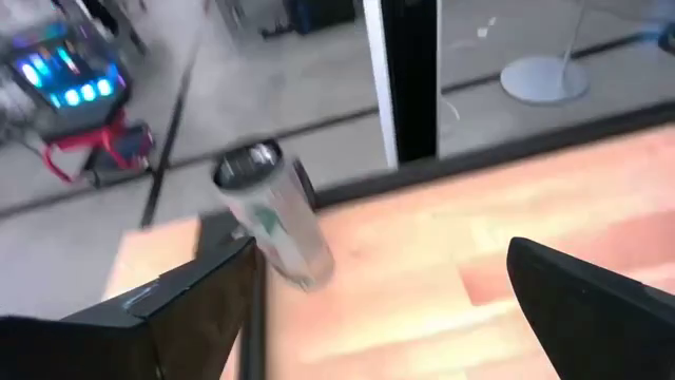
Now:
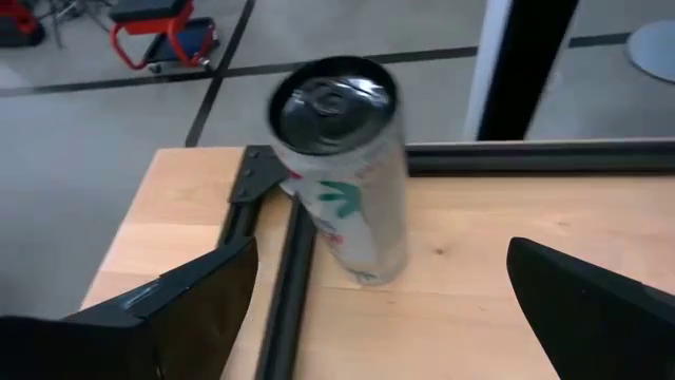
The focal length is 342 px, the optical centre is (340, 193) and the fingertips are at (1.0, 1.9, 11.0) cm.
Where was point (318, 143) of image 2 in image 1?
[244, 188]
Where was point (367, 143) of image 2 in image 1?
[265, 178]
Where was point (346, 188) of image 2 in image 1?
[265, 210]
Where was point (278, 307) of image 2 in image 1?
[246, 317]
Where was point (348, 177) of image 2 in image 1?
[265, 203]
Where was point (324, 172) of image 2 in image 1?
[250, 204]
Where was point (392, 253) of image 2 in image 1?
[316, 258]
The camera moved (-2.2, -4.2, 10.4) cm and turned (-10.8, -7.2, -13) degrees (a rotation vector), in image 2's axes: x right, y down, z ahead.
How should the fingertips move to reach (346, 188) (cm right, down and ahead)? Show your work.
In image 1: (265, 210)
Lens distortion: small
With the camera's turn undone = (265, 210) rotated by (10.8, 7.2, 13) degrees = (314, 134)
Parallax in y = 134 - 188 = -54 px
Pixels from centre = 134 - 193 = -59 px
Depth = (focal length · move down - pixels from centre · move ahead) / parallax = (342 · (-4.2) - (-59) · 10.4) / (-54) = (-1436.4 - (-613.6)) / (-54) = -822.8 / (-54) = 15.2 cm
Right of the camera = (x - centre x) · depth / focal length = (346 - 340) · 15.2 / 342 = 0.3 cm
Down from the camera = (y - centre y) · depth / focal length = (188 - 193) · 15.2 / 342 = -0.2 cm
From the fingertips = (right, down, depth) - fingertips = (0.3, -0.2, 15.2) - (1.0, 1.9, 11.0) = (-0.7, -2.1, 4.2) cm
If I closed now, would that point be between the fingertips? no
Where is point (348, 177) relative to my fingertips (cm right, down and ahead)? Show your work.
In image 1: (265, 203)
Lens distortion: small
With the camera's turn undone = (265, 203) rotated by (10.8, 7.2, 13) degrees = (315, 127)
Parallax in y = 127 - 177 = -50 px
Pixels from centre = 127 - 193 = -66 px
Depth = (focal length · move down - pixels from centre · move ahead) / parallax = (342 · (-4.2) - (-66) · 10.4) / (-50) = (-1436.4 - (-686.4)) / (-50) = -750 / (-50) = 15.0 cm
Right of the camera = (x - centre x) · depth / focal length = (348 - 340) · 15.0 / 342 = 0.4 cm
Down from the camera = (y - centre y) · depth / focal length = (177 - 193) · 15.0 / 342 = -0.7 cm
From the fingertips = (right, down, depth) - fingertips = (0.4, -0.7, 15.0) - (1.0, 1.9, 11.0) = (-0.6, -2.6, 4.0) cm
If I closed now, would that point be between the fingertips? no
